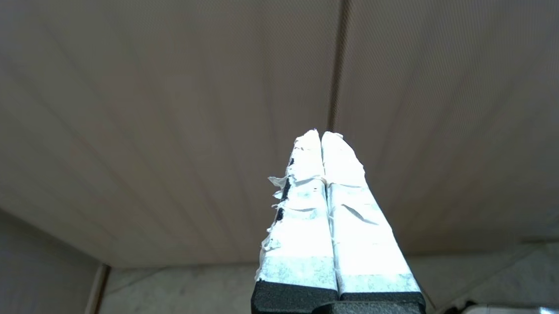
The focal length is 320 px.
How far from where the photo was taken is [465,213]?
494 millimetres

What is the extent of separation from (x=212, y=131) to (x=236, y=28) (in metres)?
0.12

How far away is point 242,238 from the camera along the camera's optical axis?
553 millimetres

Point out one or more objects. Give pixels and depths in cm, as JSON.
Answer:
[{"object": "pale speckled floor", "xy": [183, 297], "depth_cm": 69.8}]

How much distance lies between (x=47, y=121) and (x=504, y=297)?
84.3 centimetres

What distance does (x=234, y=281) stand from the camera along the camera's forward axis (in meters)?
0.71

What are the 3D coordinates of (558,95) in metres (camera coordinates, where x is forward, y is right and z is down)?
(0.269, 0.243, -0.054)

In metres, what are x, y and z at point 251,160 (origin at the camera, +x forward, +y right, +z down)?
(0.347, -0.029, 0.004)

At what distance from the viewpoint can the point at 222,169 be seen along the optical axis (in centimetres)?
36.3

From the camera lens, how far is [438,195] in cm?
43.3

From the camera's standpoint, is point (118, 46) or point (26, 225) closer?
point (118, 46)

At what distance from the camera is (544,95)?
268 mm

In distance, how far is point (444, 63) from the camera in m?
0.24

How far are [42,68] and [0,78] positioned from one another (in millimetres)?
38

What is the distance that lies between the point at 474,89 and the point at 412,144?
0.270 ft

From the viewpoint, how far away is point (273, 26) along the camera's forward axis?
0.697 feet

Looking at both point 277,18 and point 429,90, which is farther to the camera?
point 429,90

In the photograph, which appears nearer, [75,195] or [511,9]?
[511,9]
